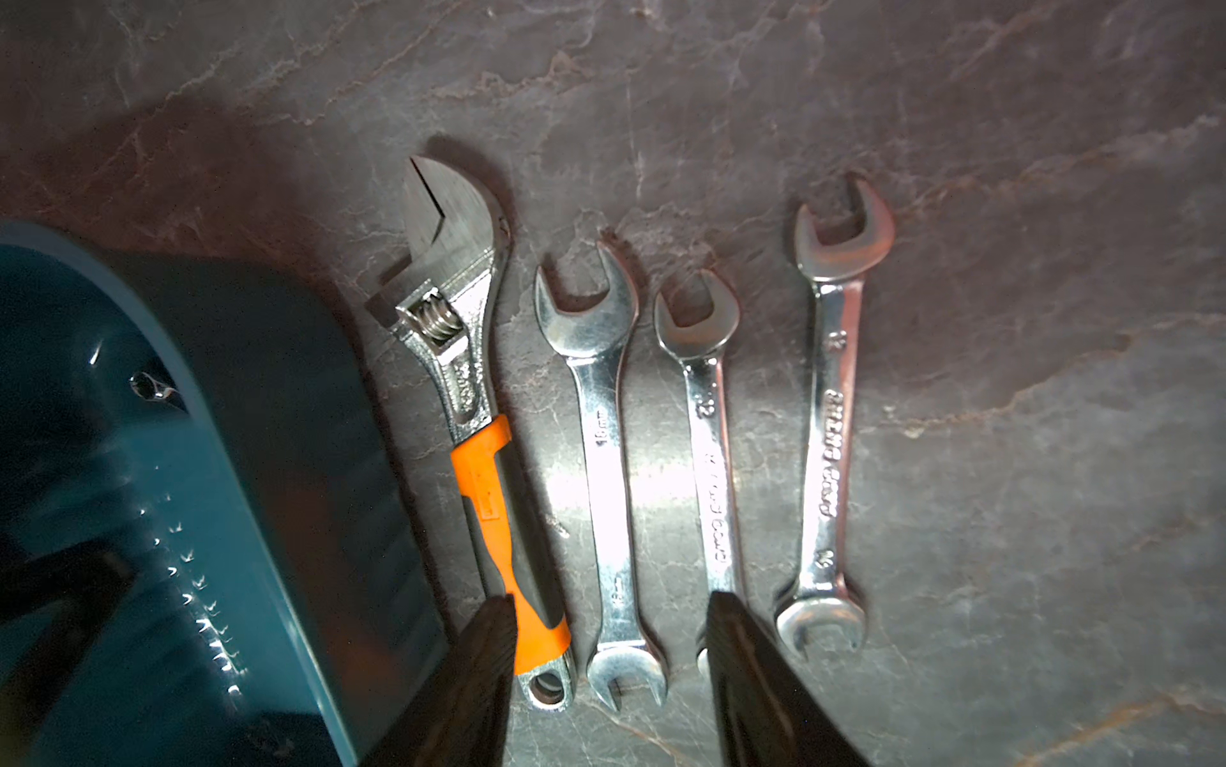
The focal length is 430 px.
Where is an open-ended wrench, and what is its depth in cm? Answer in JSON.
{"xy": [815, 603], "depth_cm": 15.4}
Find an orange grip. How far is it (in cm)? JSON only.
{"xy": [513, 536], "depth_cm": 15.9}
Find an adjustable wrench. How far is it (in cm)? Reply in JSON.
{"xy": [436, 307], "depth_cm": 14.5}
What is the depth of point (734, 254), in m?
0.134
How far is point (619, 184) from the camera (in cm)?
13.5
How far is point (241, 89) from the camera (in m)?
0.151
